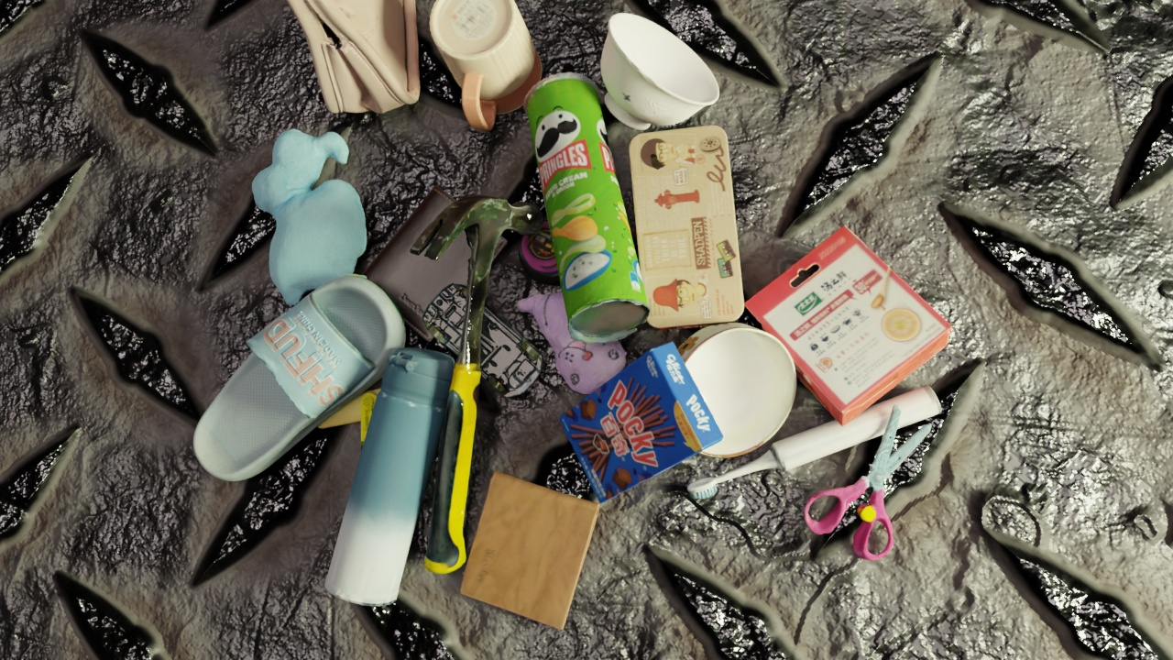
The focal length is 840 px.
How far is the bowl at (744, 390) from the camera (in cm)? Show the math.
Edge pixels: (737, 322), (737, 456)
True size across the line of sight ≈ 11.3 cm
Apparent size = 456 − 322 = 134 px
Distance = focal length × true size ÷ apparent size = 840 × 11.3 ÷ 134 = 70.8 cm
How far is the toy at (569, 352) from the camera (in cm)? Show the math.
Edge pixels: (537, 293), (602, 384)
True size across the line of sight ≈ 10.1 cm
Apparent size = √((602 − 537)² + (384 − 293)²) = 112 px
Distance = focal length × true size ÷ apparent size = 840 × 10.1 ÷ 112 = 75.8 cm
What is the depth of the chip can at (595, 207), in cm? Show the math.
Edge pixels: (560, 72), (613, 340)
True size across the line of sight ≈ 23.6 cm
Apparent size = √((613 − 560)² + (340 − 72)²) = 273 px
Distance = focal length × true size ÷ apparent size = 840 × 23.6 ÷ 273 = 72.6 cm
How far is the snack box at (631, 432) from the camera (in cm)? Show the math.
Edge pixels: (574, 452), (698, 388)
True size across the line of sight ≈ 11.4 cm
Apparent size = √((698 − 574)² + (452 − 388)²) = 140 px
Distance = focal length × true size ÷ apparent size = 840 × 11.4 ÷ 140 = 68.4 cm
